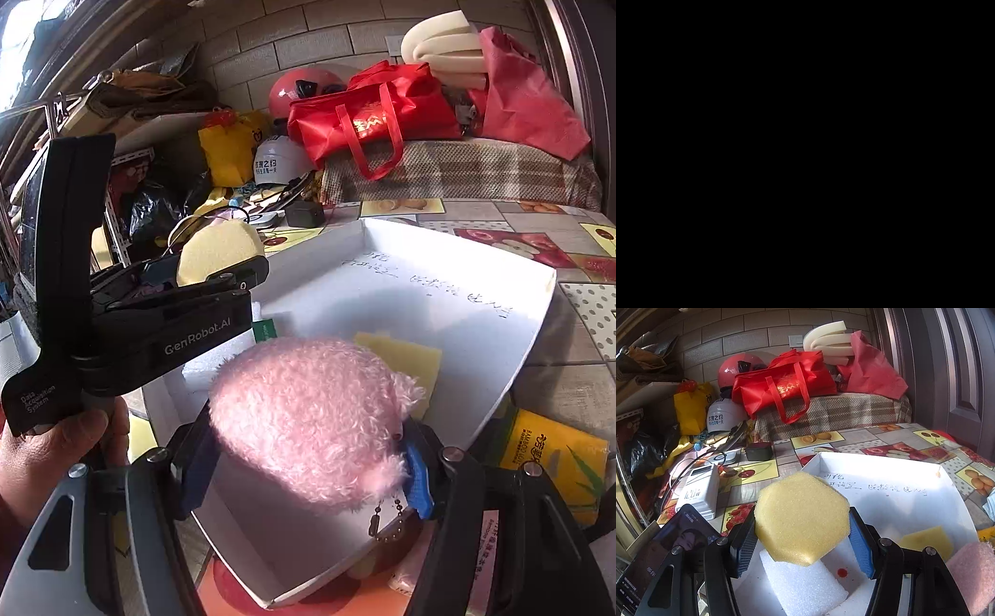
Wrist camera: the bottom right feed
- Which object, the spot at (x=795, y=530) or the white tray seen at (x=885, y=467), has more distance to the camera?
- the white tray seen at (x=885, y=467)
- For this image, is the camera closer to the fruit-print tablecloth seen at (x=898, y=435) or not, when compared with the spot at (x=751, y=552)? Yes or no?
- no
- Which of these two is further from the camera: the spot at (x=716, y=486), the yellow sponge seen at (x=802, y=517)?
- the spot at (x=716, y=486)
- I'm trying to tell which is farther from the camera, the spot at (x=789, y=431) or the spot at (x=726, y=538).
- the spot at (x=789, y=431)
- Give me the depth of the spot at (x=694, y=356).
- 66.5 centimetres
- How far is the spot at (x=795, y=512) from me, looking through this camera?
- 9.6 centimetres
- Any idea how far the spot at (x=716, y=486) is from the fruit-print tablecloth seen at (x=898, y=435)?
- 54.6 centimetres
